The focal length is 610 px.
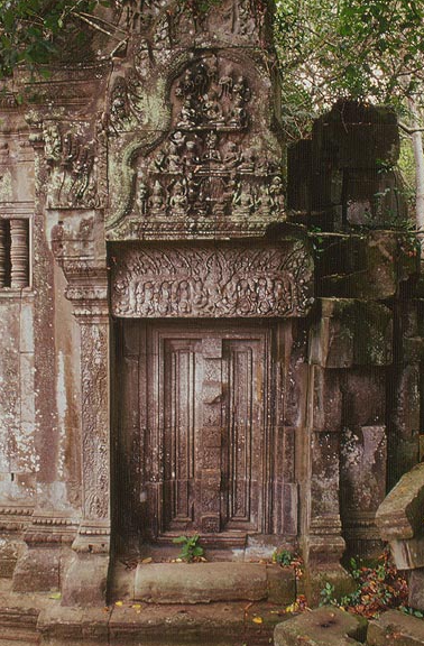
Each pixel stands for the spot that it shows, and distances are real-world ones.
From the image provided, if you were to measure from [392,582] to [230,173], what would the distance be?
11.4 feet

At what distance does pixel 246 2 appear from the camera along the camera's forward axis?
15.2 ft

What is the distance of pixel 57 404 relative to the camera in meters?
5.04

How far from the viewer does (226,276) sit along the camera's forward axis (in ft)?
16.0

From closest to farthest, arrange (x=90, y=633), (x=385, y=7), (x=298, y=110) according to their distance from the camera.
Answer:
(x=90, y=633) → (x=385, y=7) → (x=298, y=110)

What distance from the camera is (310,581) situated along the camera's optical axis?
4.70m

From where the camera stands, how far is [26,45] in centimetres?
460

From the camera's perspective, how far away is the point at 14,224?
17.5ft

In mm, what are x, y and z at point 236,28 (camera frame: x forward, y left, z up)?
(4686, -184, 2247)

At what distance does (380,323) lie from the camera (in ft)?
15.8

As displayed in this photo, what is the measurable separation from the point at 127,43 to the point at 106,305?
80.4 inches

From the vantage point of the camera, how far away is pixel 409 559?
4166 millimetres

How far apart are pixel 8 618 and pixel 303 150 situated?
5.28 meters

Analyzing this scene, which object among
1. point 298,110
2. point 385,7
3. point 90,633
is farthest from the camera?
point 298,110

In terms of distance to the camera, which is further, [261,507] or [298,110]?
[298,110]

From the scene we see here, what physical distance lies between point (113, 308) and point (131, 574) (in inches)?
86.4

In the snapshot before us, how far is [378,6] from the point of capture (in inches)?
218

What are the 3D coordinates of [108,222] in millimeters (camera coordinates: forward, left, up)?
(4721, 805, 778)

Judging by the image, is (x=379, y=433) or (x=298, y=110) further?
(x=298, y=110)

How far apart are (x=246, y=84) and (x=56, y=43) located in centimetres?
153

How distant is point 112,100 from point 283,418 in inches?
116

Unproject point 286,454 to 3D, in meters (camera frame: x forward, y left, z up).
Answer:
(5.19, -0.64, -1.14)
